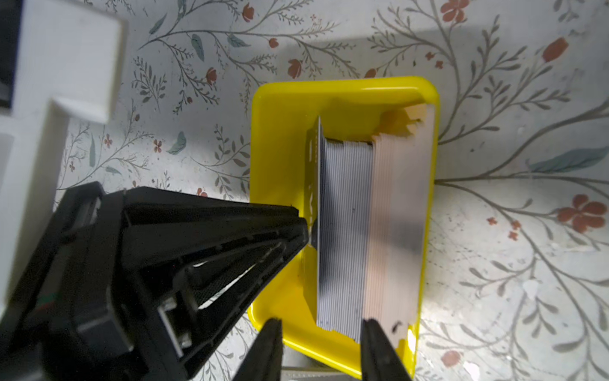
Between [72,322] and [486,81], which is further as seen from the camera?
[486,81]

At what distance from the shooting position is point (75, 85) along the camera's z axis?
0.268ft

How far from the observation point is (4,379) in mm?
75

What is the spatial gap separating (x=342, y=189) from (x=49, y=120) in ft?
0.332

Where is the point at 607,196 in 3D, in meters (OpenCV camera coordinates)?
(0.129, 0.002, 0.115)

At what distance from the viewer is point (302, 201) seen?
185mm

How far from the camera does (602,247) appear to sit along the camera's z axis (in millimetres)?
118

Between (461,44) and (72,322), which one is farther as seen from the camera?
(461,44)

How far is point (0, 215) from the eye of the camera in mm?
90

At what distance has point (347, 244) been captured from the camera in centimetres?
13.3

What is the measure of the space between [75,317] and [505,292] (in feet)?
0.562

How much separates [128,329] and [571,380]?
18.6 centimetres

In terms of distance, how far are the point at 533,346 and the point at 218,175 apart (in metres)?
0.219

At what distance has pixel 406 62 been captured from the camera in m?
0.150

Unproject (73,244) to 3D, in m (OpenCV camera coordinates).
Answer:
(-0.083, 0.018, 0.111)

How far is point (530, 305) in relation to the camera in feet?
0.442

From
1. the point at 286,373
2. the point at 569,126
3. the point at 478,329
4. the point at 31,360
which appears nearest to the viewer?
the point at 31,360

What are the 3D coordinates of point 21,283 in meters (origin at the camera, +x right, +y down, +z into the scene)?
(-0.092, 0.028, 0.102)

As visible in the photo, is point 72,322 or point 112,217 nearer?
point 72,322

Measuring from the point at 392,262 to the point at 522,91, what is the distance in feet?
0.314

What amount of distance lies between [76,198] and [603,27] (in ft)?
0.792

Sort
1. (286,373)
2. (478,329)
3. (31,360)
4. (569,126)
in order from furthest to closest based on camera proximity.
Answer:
(286,373) > (478,329) > (569,126) > (31,360)

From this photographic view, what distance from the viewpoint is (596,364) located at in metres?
0.125
